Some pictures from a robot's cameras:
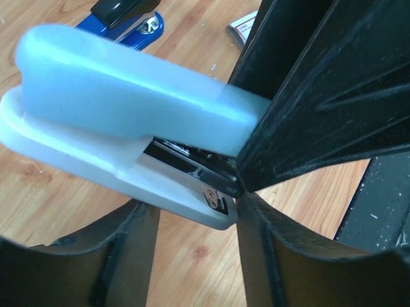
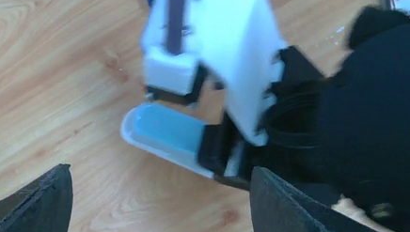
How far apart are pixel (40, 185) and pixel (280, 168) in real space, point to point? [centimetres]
12.8

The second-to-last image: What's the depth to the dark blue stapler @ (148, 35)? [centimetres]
29.2

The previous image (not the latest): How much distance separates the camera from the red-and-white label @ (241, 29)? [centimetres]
31.5

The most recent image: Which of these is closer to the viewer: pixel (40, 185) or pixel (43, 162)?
pixel (40, 185)

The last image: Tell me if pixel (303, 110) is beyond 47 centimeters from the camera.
no

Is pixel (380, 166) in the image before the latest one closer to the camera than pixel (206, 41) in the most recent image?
no

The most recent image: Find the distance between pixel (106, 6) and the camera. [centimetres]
37.6

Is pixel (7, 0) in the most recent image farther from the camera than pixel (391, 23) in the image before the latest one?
yes

